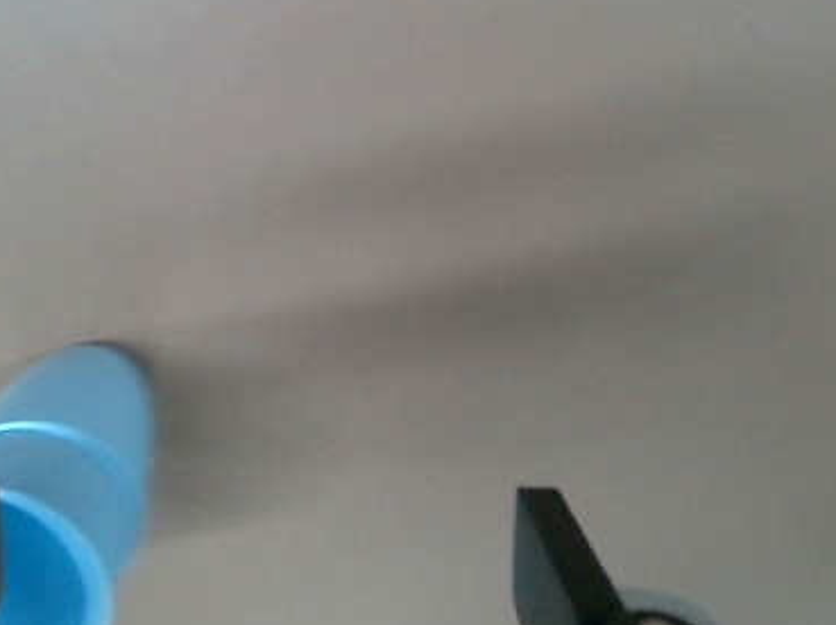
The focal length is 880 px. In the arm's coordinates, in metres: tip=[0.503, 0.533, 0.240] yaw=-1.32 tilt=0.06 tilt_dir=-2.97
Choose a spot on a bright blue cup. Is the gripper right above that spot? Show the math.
Bright blue cup: at (62, 440)
Where the gripper would land: (296, 228)
Gap right in the picture ≈ -0.081 m
Gap up in the picture ≈ -0.054 m
Picture right, in the arm's axes = (cos(yaw), sin(yaw)) = (cos(-1.32), sin(-1.32)) = (0.248, -0.969)
Picture up, in the arm's axes = (-sin(yaw), cos(yaw)) = (0.969, 0.248)
Move = gap right * picture right + gap up * picture up = -0.081 * (0.248, -0.969) + (-0.054) * (0.969, 0.248) = (-0.072, 0.065) m
Goal = tip + move = (0.503, 0.533) + (-0.072, 0.065) = (0.431, 0.598) m
Length of the move = sqrt((-0.072)^2 + 0.065^2) = 0.097 m
Lined up (within 0.02 m)? 0.097 >= 0.02, so no
